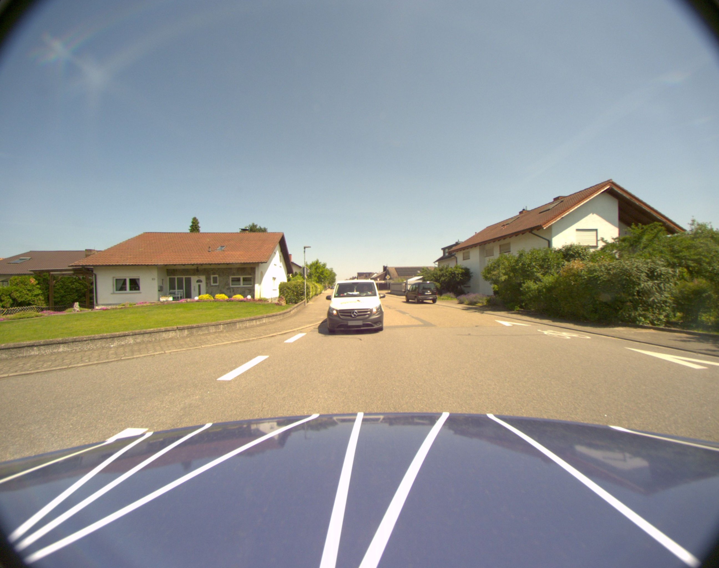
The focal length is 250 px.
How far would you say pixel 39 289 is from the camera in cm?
1964

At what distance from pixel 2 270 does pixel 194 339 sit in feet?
132

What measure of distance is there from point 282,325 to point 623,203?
81.1 feet

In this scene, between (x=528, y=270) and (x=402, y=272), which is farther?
(x=402, y=272)

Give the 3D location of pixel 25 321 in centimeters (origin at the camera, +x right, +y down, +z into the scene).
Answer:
(-1928, 196, 1453)

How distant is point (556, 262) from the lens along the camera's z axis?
12873 mm

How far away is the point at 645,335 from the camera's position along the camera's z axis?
7.69 meters

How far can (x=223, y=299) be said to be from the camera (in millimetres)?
20262

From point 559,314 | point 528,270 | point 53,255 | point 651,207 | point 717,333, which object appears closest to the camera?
point 717,333

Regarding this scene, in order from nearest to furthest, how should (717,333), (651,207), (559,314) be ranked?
(717,333) < (559,314) < (651,207)

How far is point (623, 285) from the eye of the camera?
830cm

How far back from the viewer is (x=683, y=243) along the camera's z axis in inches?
592

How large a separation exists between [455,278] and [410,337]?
18707mm

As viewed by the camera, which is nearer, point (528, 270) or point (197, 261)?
point (528, 270)

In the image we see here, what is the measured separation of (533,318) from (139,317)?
2011 cm

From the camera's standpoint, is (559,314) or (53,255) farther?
(53,255)

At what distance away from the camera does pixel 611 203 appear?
18.1m

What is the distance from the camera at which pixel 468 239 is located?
3060 cm

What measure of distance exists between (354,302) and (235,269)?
59.4 ft

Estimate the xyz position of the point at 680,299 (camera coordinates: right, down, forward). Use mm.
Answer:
(10947, 434, 8644)

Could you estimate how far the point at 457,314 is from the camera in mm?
13859

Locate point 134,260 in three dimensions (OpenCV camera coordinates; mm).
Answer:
(-18566, -2146, 20659)

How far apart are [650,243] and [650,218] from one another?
553cm
